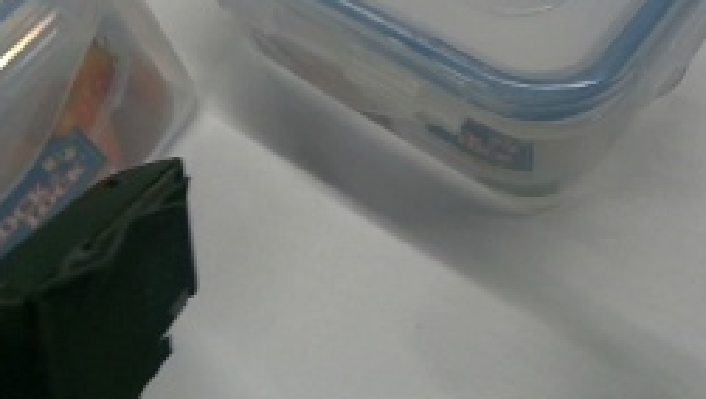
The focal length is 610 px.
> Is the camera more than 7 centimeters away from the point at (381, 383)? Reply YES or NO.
YES
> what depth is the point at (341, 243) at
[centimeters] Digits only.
15.6
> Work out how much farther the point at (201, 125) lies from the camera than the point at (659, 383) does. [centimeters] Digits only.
6.3
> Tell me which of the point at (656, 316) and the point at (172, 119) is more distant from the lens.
point at (172, 119)
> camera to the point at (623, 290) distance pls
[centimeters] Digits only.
13.4
